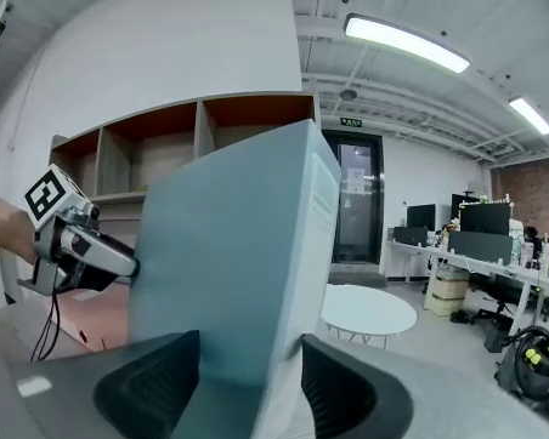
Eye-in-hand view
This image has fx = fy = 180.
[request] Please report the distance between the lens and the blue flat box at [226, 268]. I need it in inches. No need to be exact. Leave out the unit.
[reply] 3
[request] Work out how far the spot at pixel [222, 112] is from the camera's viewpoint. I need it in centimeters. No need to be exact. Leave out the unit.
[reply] 41
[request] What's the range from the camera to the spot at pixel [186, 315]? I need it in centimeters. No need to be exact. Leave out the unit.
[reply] 8
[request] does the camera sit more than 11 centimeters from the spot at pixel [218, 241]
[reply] nope
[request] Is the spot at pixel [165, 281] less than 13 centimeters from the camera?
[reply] yep
